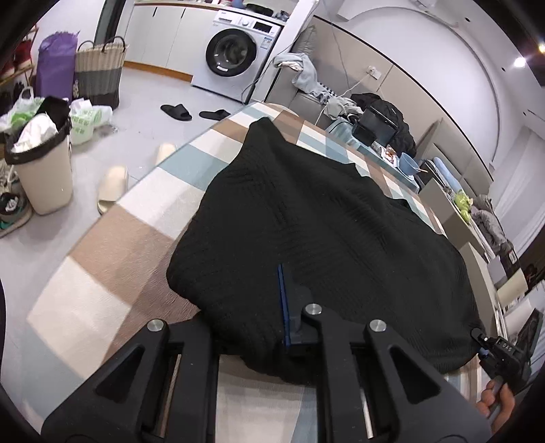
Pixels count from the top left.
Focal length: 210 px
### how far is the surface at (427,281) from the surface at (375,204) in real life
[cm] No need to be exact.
18 cm.

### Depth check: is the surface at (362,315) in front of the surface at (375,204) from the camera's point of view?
Yes.

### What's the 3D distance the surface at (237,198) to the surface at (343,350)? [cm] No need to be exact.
16 cm.

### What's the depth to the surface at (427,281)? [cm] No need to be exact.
27 cm.

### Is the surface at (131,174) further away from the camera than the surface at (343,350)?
Yes.

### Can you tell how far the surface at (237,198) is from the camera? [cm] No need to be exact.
19 cm.

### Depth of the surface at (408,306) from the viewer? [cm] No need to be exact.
21 cm.

